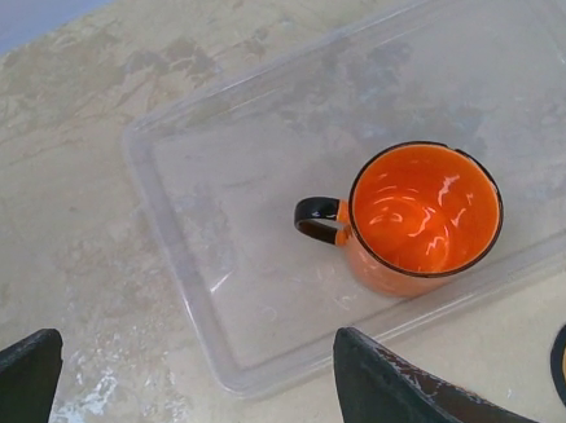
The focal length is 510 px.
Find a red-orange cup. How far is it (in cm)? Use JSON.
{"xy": [420, 217], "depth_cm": 37.4}
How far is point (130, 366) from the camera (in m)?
0.39
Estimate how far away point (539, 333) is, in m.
0.36
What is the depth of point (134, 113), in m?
0.45
